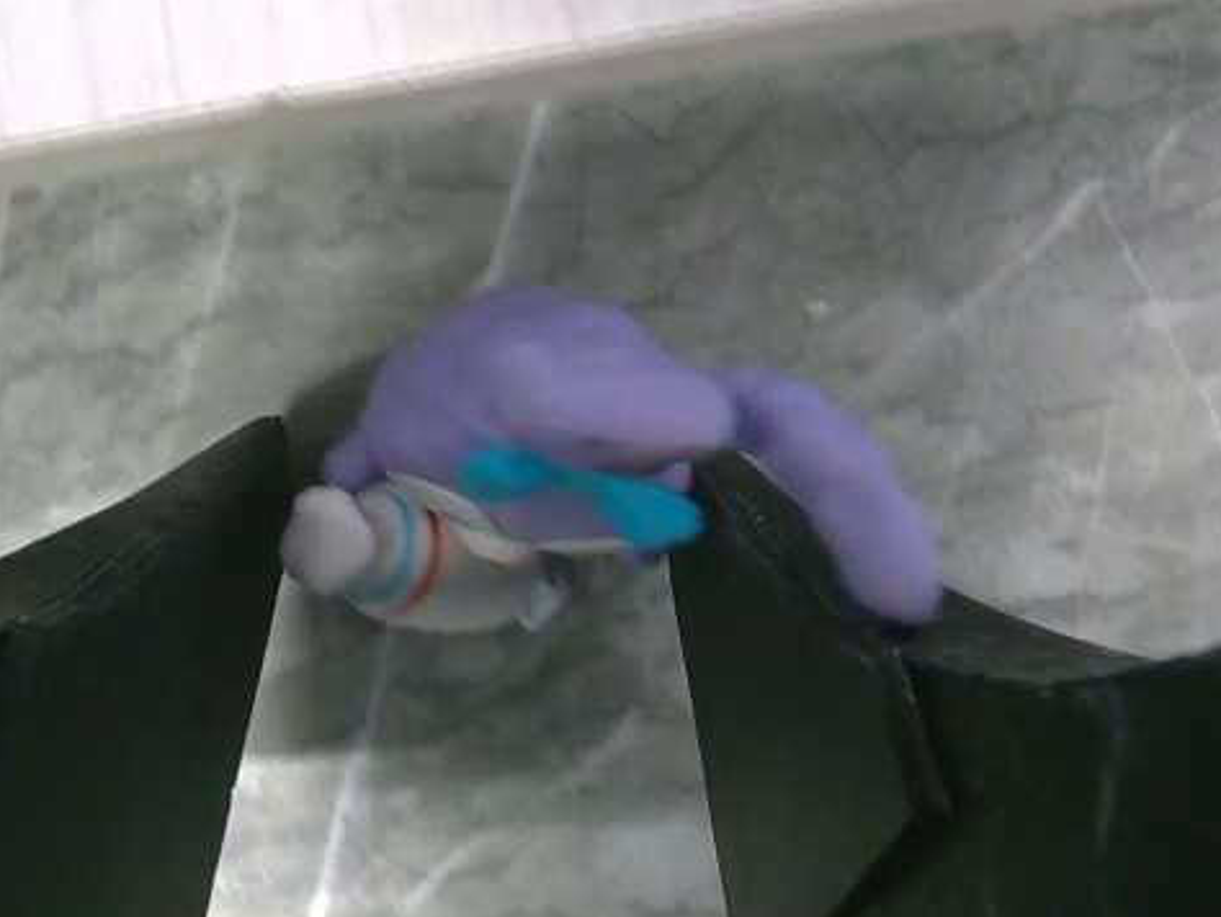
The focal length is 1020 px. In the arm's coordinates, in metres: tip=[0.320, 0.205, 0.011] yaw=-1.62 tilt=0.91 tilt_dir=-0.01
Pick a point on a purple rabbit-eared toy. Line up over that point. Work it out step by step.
Purple rabbit-eared toy: pixel (544, 372)
Spot straight below the gripper: (473, 447)
Gap right in the image ≈ 0.011 m
Gap up in the image ≈ 0.012 m
Image right, in the arm's axes = (cos(yaw), sin(yaw)) = (cos(-1.62), sin(-1.62)) = (-0.049, -0.999)
Image up, in the arm's axes = (-sin(yaw), cos(yaw)) = (0.999, -0.049)
Move = gap right · image right + gap up · image up = 0.011 · (-0.049, -0.999) + 0.012 · (0.999, -0.049) = (0.011, -0.012) m
Goal = tip + move = (0.320, 0.205) + (0.011, -0.012) = (0.331, 0.193) m
Distance to move = √(0.011² + (-0.012)²) = 0.016 m
Already lined up (within 0.02 m)? 0.016 < 0.02, so yes
